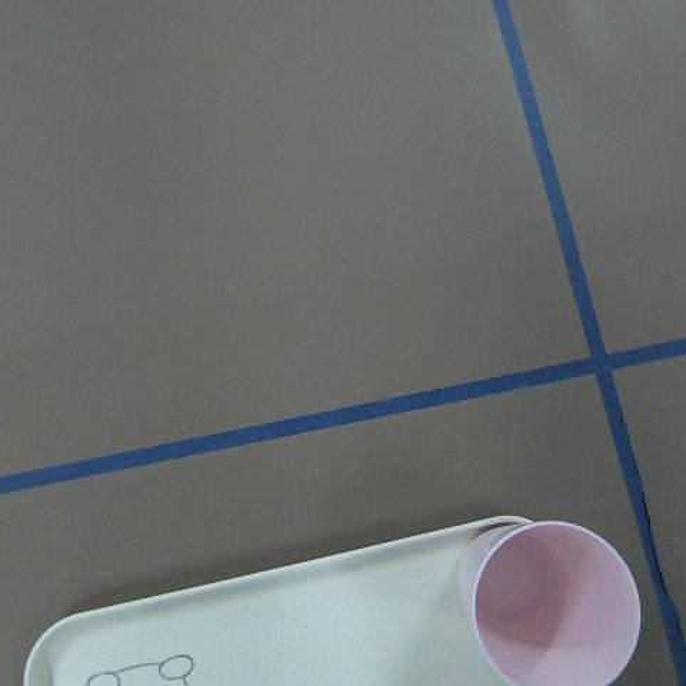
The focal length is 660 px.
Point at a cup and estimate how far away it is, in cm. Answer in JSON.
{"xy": [548, 589], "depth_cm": 37.3}
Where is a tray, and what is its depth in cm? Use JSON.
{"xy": [373, 615], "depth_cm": 37.8}
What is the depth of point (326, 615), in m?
0.38
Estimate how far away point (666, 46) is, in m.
0.44
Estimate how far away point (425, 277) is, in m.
0.41
